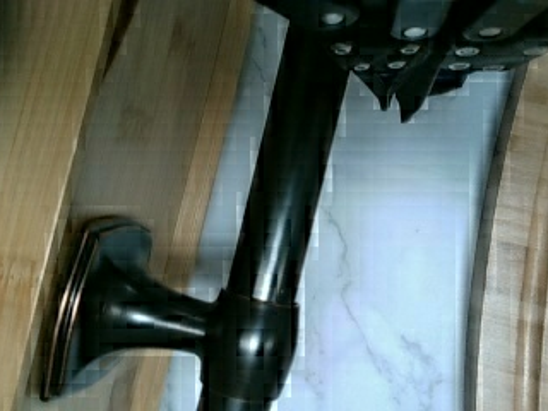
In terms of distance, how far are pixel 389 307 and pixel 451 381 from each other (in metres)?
0.040

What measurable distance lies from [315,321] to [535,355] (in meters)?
0.090

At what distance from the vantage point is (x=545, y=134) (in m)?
0.205

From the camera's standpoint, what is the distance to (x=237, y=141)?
0.244 meters

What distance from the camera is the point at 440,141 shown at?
8.96 inches

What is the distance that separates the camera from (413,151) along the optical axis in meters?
0.230

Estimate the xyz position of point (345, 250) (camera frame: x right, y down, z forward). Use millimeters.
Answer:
(32, 20, 234)

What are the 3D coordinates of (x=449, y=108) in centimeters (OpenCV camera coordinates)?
(7.6, -4.2, 22.7)

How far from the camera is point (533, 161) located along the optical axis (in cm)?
20.5

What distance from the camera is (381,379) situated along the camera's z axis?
23.0cm

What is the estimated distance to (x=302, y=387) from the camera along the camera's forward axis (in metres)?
0.237

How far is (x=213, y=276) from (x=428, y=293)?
97 millimetres

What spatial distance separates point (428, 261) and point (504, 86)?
0.268 feet

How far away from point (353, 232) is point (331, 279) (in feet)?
0.077

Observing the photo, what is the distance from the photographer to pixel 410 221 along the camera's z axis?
9.03 inches

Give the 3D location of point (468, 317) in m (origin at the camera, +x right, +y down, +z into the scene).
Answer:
(0.083, 0.048, 0.224)

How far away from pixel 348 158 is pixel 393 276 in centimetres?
5.6

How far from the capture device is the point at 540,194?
20.5 cm
